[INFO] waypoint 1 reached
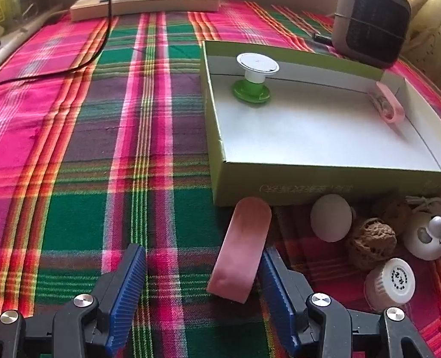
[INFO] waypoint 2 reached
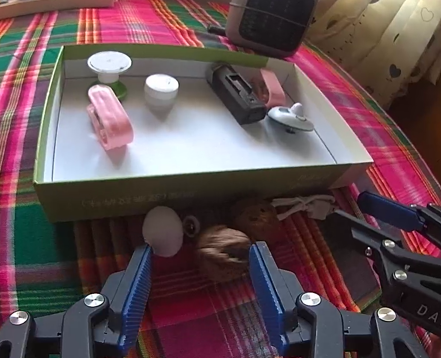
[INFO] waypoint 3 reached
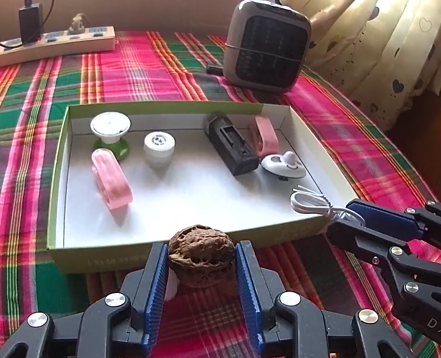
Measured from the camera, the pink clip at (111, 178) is 18 cm away.
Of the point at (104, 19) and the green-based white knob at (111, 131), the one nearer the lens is the green-based white knob at (111, 131).
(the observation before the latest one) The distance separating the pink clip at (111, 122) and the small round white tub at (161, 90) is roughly 6 cm.
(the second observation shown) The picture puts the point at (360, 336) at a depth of 6 cm.
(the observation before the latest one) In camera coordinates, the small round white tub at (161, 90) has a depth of 19 cm.
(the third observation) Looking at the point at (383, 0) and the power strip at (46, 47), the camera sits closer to the power strip at (46, 47).
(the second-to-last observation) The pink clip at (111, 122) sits 15 cm from the camera.
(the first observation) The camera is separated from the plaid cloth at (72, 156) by 16 cm.
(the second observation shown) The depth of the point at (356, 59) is 69 cm.
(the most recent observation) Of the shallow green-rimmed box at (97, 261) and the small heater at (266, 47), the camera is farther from the small heater.
